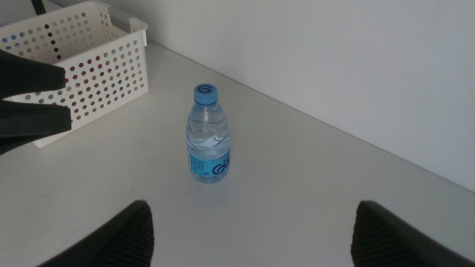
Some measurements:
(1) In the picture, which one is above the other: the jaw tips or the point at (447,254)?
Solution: The jaw tips appear above the point at (447,254) in the picture.
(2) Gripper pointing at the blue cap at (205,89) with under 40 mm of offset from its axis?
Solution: No
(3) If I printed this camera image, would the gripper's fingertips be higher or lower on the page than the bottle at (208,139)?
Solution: In the camera image, the gripper's fingertips appear lower than the bottle at (208,139).
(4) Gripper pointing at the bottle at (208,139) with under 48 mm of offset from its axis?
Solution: No
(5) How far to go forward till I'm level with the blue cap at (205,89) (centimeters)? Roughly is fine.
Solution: Close to 34 cm.
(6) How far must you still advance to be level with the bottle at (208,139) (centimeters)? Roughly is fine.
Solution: Roughly 34 cm ahead of the tips.
